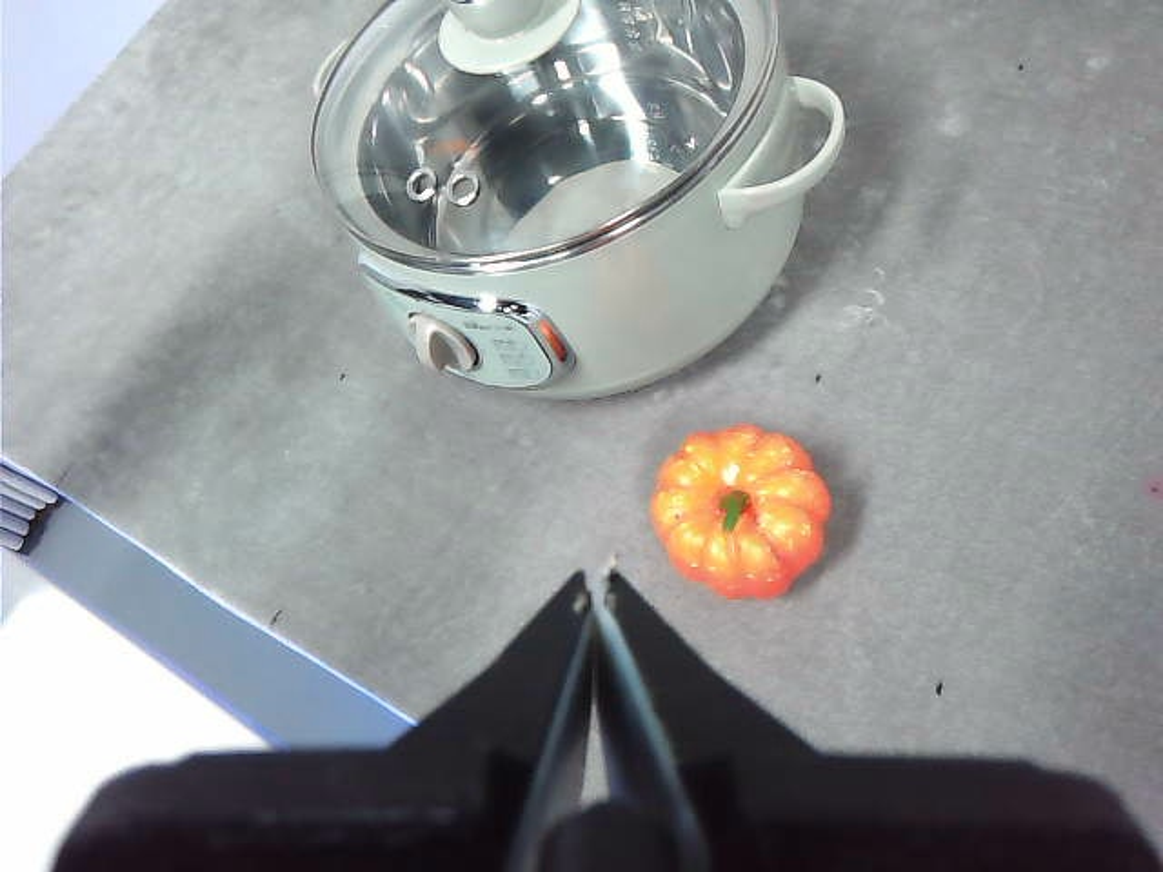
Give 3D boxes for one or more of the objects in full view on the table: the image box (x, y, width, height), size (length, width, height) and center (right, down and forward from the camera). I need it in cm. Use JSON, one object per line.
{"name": "orange pumpkin", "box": [651, 425, 179, 173], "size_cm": [7.5, 7.3, 5.4], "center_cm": [7.7, 4.2, 38.5]}

